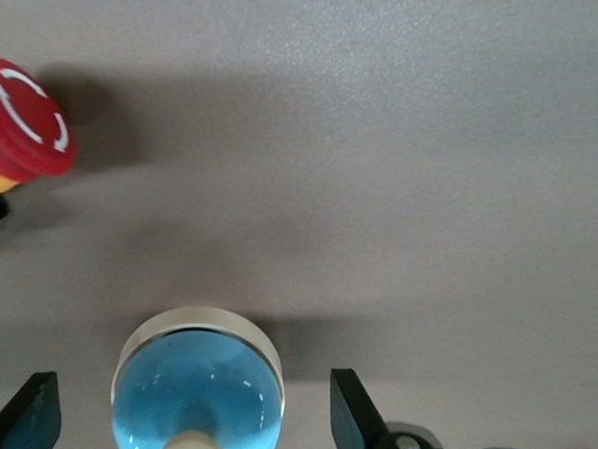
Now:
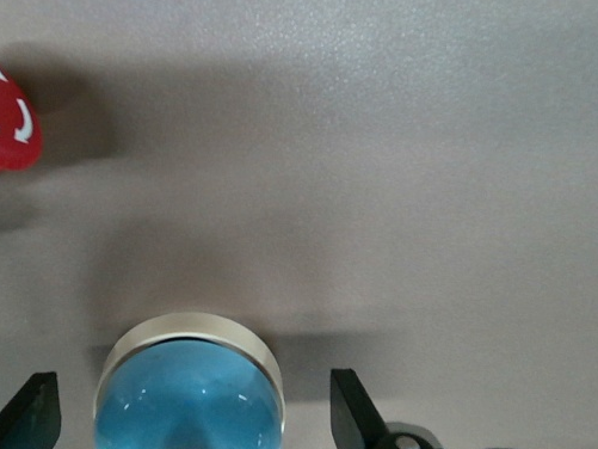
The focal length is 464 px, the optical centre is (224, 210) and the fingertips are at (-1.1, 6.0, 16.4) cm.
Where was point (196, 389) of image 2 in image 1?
[205, 374]
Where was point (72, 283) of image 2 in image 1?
[94, 277]
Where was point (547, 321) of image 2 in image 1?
[524, 323]
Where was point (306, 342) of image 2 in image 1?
[305, 334]
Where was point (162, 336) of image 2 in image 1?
[175, 326]
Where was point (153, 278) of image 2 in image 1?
[168, 275]
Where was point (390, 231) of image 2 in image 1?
[383, 237]
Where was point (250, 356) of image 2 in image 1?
[253, 346]
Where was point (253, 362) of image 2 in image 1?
[256, 351]
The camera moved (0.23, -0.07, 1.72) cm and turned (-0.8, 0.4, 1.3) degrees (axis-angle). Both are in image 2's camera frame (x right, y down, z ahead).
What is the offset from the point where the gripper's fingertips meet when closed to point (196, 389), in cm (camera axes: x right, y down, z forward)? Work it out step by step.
In image 1: (205, 374)
Lens distortion: small
Corrected for the turn = (205, 374) rotated by (0.8, -0.4, -1.3) degrees = (205, 367)
Disparity in y = 367 - 389 = -22 px
Pixels from centre = 367 - 210 = 157 px
Depth = (focal length × move down - pixels from centre × move ahead) / disparity = (464 × (-0.07) - 157 × 1.72) / (-22) = (-32.48 - 270.04) / (-22) = -302.52 / (-22) = 13.8 cm
Right of the camera = (x - centre x) × depth / focal length = (196 - 224) × 13.8 / 464 = -0.8 cm
Down from the camera = (y - centre y) × depth / focal length = (389 - 210) × 13.8 / 464 = 5.3 cm
From the fingertips = (right, down, depth) - fingertips = (-0.8, 5.3, 13.8) - (-1.1, 6.0, 16.4) = (0.3, -0.7, -2.6) cm
Between the fingers? maybe
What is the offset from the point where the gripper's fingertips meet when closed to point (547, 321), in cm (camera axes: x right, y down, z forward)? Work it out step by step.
In image 1: (524, 323)
Lens distortion: small
Corrected for the turn = (524, 323) rotated by (0.8, -0.4, -1.3) degrees = (521, 309)
Disparity in x = 521 - 547 = -26 px
Pixels from centre = 521 - 224 = 297 px
Depth = (focal length × move right - pixels from centre × move ahead) / disparity = (464 × 0.23 - 297 × 1.72) / (-26) = (106.72 - 510.84) / (-26) = -404.12 / (-26) = 15.5 cm
Right of the camera = (x - centre x) × depth / focal length = (547 - 224) × 15.5 / 464 = 10.8 cm
Down from the camera = (y - centre y) × depth / focal length = (321 - 210) × 15.5 / 464 = 3.7 cm
From the fingertips = (right, down, depth) - fingertips = (10.8, 3.7, 15.5) - (-1.1, 6.0, 16.4) = (11.9, -2.3, -0.9) cm
Between the fingers? no
